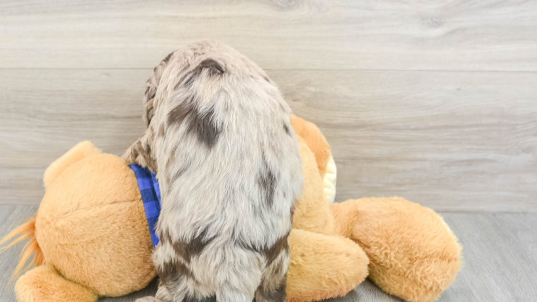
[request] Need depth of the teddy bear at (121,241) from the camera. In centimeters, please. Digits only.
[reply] 61.5
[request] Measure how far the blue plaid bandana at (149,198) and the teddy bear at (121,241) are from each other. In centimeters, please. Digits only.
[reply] 5.2
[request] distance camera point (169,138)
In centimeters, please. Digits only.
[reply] 54.6
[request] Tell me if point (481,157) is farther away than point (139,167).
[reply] yes
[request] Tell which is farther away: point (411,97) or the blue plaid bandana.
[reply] point (411,97)
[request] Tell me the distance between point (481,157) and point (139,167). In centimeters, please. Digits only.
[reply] 44.3
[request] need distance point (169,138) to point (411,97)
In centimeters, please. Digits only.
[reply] 34.8
